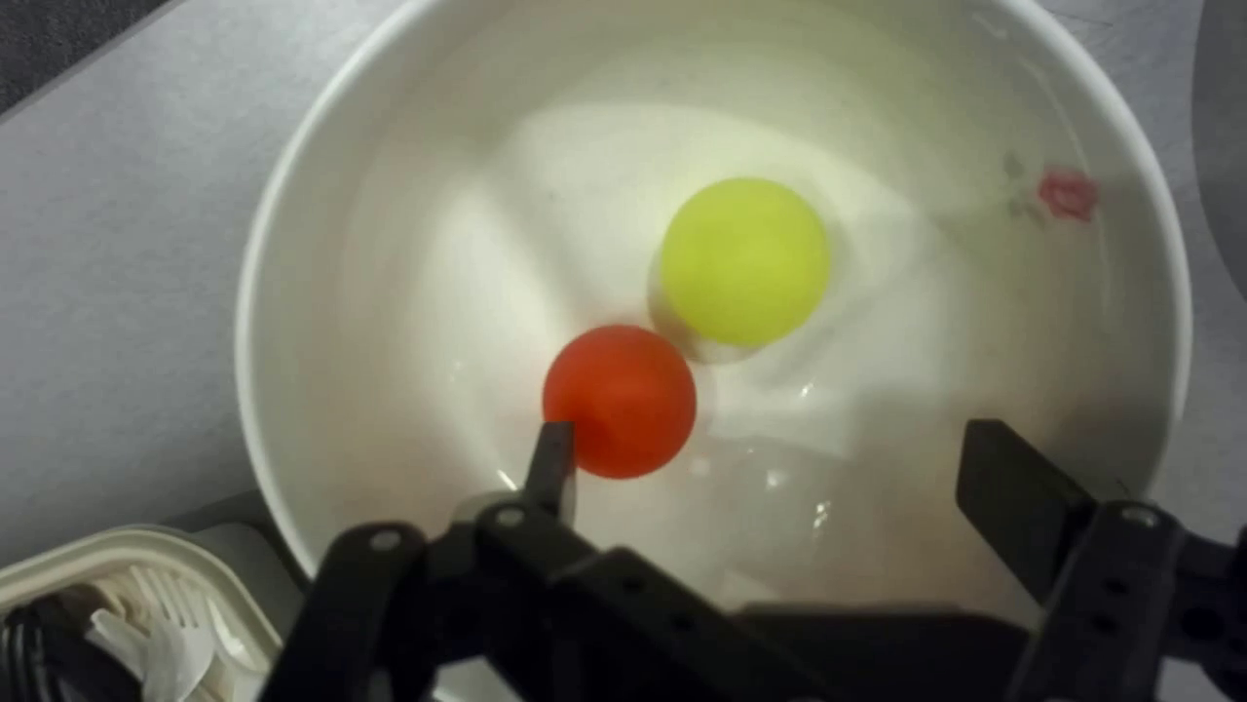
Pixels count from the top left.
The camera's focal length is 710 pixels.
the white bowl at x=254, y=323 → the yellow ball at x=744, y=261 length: 11 cm
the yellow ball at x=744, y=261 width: 4 cm
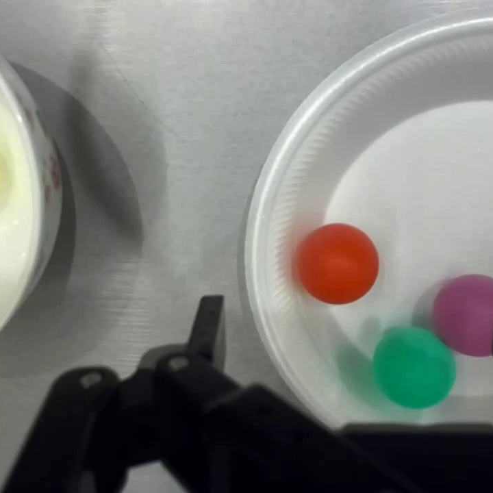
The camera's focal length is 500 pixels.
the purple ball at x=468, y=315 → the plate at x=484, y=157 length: 8 cm
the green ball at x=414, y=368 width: 4 cm
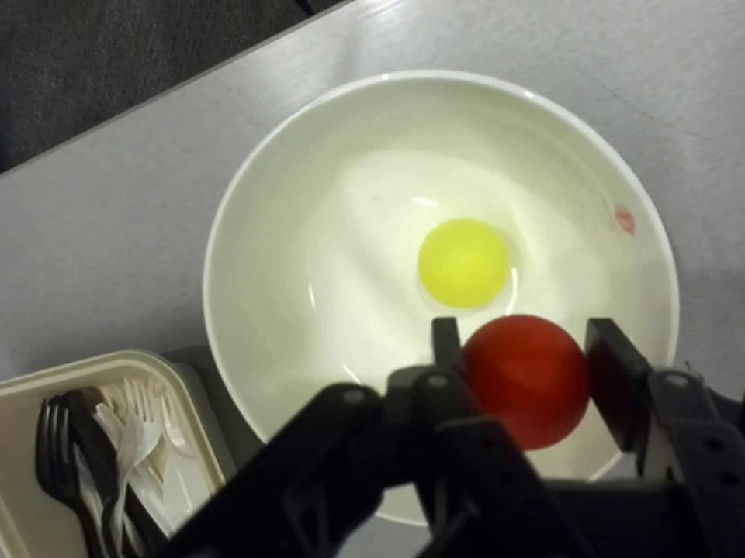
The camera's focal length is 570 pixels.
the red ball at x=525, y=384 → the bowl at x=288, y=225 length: 15 cm
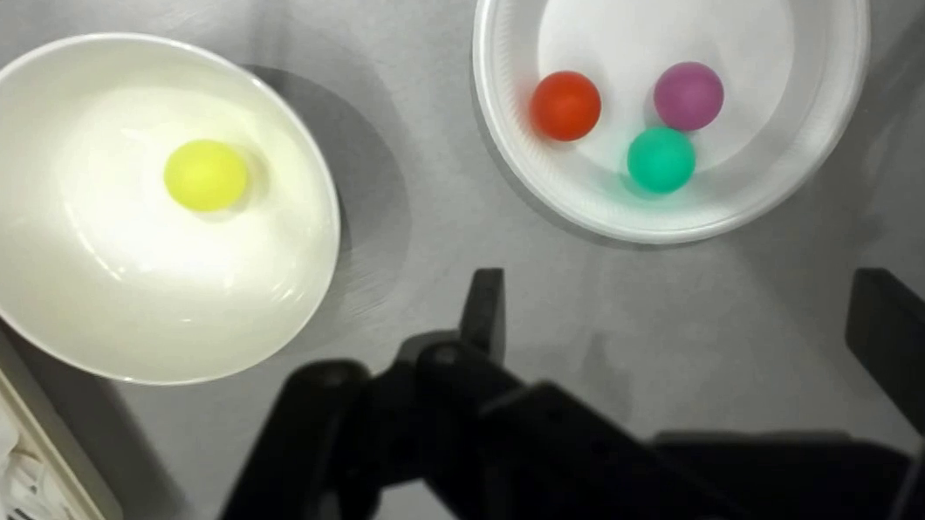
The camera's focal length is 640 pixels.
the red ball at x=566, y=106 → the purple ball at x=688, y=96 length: 7 cm
